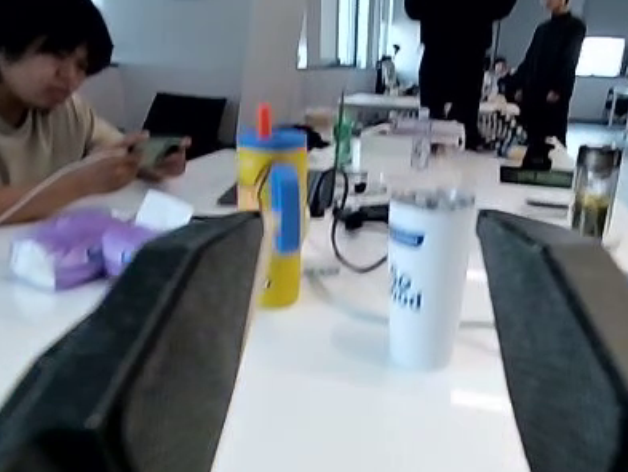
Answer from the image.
20 cm of clearance, enough for the purple packet near [58, 256]? Answer yes or no. yes
If I'm looking through this camera, how far away is the purple packet near [58, 256]? approx. 62.2 cm
